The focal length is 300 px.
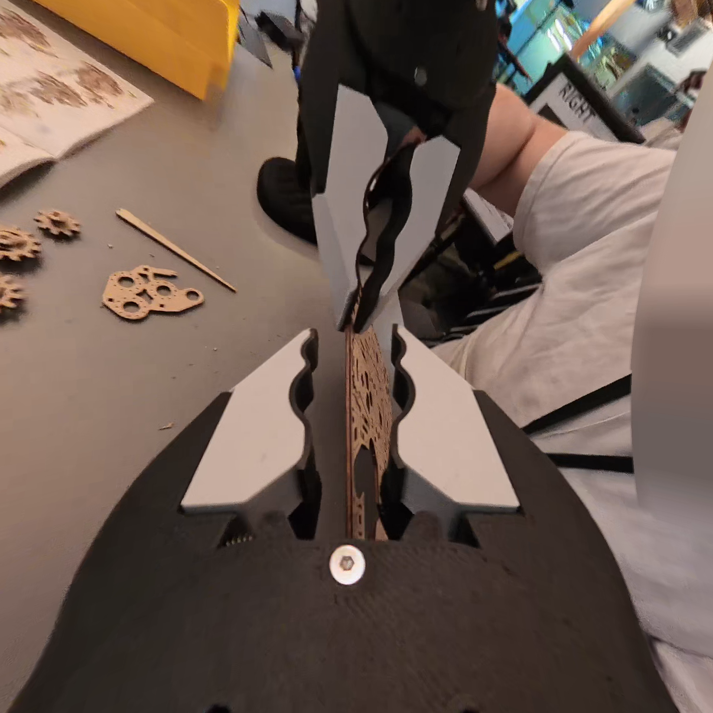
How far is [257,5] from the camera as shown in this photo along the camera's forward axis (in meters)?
0.684

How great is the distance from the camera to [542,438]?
301 millimetres

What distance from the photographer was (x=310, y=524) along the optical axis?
218mm

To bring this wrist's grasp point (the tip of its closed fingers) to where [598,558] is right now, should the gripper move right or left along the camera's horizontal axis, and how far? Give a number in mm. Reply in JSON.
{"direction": "right", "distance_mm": 44}

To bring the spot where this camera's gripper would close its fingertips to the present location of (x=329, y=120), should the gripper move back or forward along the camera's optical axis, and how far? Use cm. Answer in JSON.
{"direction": "back", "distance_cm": 3.1}

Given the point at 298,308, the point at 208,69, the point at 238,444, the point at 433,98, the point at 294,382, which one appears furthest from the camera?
the point at 208,69

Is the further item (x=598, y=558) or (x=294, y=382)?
(x=294, y=382)

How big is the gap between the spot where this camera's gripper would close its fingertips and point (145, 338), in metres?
0.160

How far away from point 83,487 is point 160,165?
0.944 feet

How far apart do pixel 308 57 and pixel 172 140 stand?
11.35 inches

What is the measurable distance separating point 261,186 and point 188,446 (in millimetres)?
355

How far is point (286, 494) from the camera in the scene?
7.1 centimetres

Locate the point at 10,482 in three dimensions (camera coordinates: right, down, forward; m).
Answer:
(-0.169, 0.062, 0.146)

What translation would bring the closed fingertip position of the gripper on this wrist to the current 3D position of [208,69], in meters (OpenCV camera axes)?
(-0.170, -0.316, 0.192)

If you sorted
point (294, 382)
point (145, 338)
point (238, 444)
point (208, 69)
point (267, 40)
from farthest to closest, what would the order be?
point (267, 40)
point (208, 69)
point (145, 338)
point (294, 382)
point (238, 444)

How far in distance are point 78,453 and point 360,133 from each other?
0.715ft

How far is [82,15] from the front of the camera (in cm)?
30.0

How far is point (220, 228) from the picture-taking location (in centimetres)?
29.7

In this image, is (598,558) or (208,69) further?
(208,69)

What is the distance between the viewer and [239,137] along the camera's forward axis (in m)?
0.382

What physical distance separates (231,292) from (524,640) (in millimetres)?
284

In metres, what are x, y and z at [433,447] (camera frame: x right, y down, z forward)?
(0.019, 0.023, 0.075)

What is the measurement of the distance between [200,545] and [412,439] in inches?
1.99

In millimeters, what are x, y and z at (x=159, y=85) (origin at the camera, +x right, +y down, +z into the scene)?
(-224, -308, 340)

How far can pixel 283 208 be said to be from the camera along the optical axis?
13.43 inches

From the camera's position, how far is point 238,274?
0.284 m

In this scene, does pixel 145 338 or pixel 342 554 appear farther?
pixel 145 338
